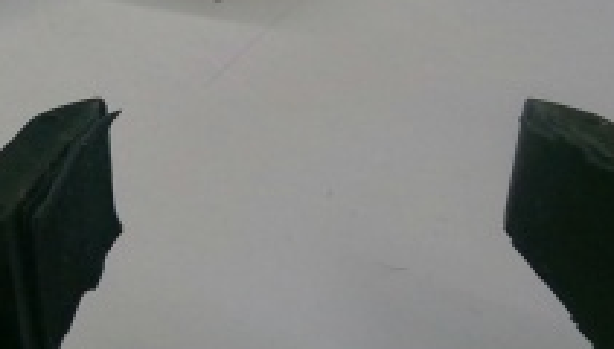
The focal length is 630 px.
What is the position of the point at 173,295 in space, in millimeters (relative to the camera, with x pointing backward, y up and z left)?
(-182, -34, 38)

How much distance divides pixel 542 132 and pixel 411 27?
20.9cm

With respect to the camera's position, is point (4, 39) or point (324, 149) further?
point (4, 39)

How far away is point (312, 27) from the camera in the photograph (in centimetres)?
29.9

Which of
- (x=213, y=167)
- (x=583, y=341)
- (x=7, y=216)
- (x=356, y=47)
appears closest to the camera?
(x=7, y=216)

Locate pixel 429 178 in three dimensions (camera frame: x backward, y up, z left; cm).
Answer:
(-21.4, -0.1, -4.0)

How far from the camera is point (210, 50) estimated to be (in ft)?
0.949

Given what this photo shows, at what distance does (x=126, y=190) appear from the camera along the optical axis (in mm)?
217

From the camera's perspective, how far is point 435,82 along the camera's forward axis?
0.257 m

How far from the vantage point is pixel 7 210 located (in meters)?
0.067

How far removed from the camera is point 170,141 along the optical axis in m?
0.237

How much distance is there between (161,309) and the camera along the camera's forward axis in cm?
17.8

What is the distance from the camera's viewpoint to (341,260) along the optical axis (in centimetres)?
18.9

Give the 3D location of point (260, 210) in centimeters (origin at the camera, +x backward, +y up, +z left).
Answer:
(-20.7, -1.2, 1.5)

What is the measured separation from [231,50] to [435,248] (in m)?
0.144

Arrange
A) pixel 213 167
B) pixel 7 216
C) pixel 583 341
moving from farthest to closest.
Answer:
pixel 213 167 > pixel 583 341 > pixel 7 216

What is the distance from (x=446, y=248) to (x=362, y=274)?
0.027m

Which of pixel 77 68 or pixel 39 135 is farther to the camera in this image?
pixel 77 68

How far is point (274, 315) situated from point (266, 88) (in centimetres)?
11.4

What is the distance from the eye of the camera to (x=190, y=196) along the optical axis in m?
0.213

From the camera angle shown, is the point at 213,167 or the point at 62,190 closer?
the point at 62,190

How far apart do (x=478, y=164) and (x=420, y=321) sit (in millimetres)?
68

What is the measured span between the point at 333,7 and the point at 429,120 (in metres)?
0.104
